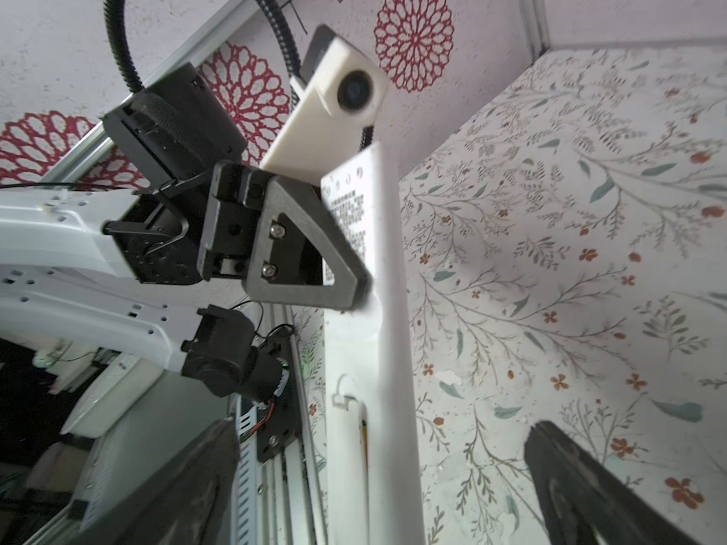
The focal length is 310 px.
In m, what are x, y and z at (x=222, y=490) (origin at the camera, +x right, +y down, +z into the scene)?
(-0.040, 0.058, 0.092)

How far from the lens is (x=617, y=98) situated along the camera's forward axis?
0.410m

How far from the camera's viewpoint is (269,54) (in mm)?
536

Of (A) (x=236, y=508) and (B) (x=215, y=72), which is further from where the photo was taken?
(B) (x=215, y=72)

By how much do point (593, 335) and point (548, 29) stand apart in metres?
0.662

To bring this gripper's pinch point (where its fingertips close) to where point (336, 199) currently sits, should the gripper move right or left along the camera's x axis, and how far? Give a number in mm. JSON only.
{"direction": "left", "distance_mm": 19}

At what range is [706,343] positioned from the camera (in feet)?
0.720

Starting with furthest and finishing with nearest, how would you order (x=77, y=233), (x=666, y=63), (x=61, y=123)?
1. (x=61, y=123)
2. (x=666, y=63)
3. (x=77, y=233)

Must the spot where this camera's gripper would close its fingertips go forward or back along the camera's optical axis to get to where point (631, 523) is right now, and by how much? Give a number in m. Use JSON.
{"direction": "back", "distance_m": 0.039}

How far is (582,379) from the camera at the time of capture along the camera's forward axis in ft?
0.839

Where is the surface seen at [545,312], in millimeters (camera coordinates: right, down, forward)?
(190, 39, 306)

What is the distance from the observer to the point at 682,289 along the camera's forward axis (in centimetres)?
24.6

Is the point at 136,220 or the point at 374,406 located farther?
the point at 136,220

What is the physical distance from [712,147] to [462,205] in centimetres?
27.8

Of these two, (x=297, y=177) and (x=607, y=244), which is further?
(x=607, y=244)

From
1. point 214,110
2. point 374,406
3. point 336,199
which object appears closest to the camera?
point 374,406

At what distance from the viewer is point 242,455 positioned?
1.472ft

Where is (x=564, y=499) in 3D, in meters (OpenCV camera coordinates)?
(0.053, 0.056, 0.078)

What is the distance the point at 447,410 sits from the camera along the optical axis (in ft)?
1.023

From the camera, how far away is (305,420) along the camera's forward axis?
1.364 feet

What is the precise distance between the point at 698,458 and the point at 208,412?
0.625 metres

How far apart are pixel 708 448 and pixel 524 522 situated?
5.25 inches

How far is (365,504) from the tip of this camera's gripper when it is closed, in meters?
0.050

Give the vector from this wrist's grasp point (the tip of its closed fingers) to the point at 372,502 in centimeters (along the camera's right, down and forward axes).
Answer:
(-0.2, 3.7, 2.7)

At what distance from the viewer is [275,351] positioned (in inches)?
20.81

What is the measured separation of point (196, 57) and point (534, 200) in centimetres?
55.2

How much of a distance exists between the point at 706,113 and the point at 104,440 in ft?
3.862
